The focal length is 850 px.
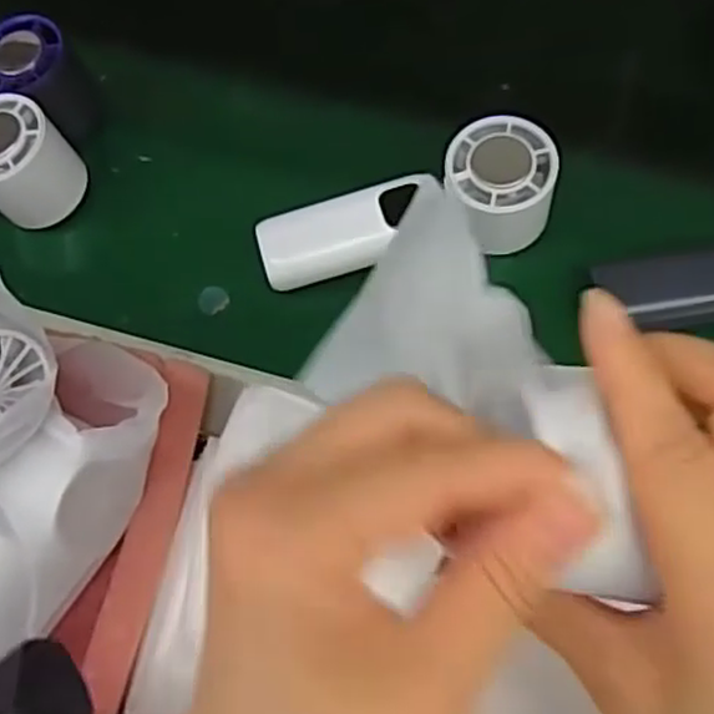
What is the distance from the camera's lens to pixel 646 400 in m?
0.220

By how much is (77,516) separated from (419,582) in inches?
7.68

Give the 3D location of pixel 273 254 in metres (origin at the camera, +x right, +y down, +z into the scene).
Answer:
(-0.044, -0.054, 0.441)

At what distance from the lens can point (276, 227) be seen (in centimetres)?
44.3

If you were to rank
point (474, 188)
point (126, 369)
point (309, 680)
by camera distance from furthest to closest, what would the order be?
point (474, 188) → point (126, 369) → point (309, 680)

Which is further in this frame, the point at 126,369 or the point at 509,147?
the point at 509,147

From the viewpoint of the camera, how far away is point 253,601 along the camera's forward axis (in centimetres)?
18.2

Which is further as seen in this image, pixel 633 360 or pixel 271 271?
pixel 271 271

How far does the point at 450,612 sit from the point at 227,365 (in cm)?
24.1

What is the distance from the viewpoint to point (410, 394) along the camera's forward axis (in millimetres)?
212

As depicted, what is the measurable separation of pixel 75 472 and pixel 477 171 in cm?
23.9

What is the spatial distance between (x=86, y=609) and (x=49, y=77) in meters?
0.276

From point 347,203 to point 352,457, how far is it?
266mm

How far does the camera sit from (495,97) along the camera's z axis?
2.275ft

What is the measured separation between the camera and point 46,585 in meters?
0.336

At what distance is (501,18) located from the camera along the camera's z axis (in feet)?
2.183

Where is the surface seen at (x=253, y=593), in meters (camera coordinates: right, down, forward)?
(-0.022, 0.049, 0.182)

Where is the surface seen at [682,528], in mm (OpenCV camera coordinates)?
(76, 40, 215)

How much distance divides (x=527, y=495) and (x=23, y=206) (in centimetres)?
35.0

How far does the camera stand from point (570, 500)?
0.201m

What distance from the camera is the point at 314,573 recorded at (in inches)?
7.22

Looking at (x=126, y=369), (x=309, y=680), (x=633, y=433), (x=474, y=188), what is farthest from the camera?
(x=474, y=188)

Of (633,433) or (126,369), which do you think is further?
(126,369)
